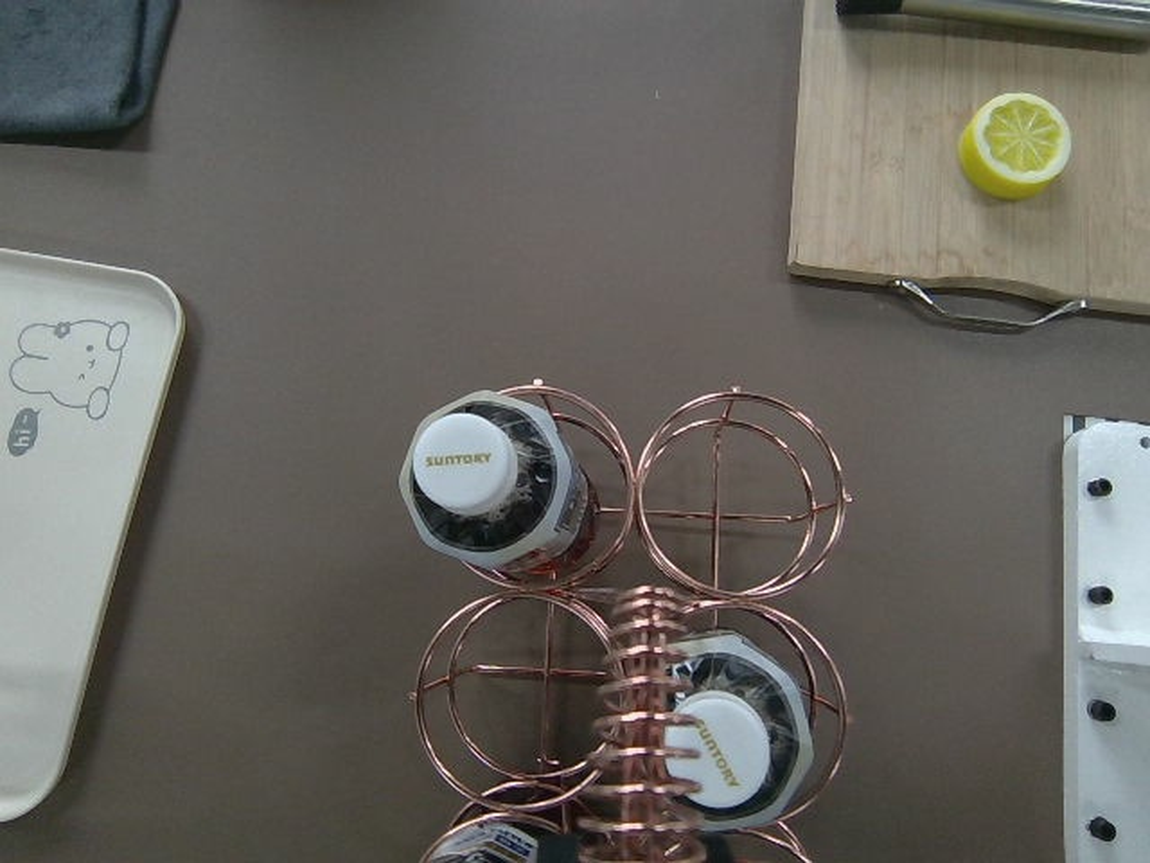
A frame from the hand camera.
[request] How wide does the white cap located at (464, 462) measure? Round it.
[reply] 4 cm
